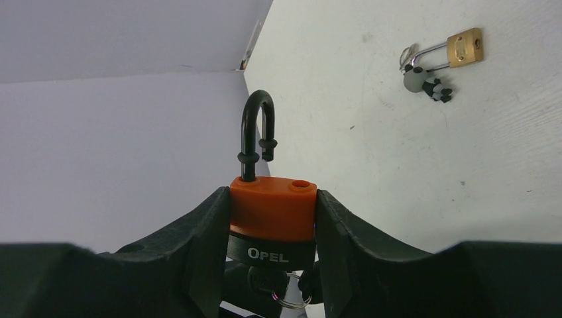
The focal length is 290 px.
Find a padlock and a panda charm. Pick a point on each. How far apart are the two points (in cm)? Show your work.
Padlock: at (272, 243), depth ≈ 13.6 cm
Panda charm: at (420, 82), depth ≈ 30.5 cm
Difference across the image ≈ 19.6 cm
Depth difference = 30.5 − 13.6 = 16.9 cm
Straight-line distance = √(difference across the image² + depth difference²) = √(19.6² + 16.9²) = 25.9 cm
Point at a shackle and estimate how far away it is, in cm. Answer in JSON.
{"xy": [260, 101], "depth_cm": 13.3}
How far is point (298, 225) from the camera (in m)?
0.134
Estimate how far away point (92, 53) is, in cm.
68.7
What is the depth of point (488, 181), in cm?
27.2
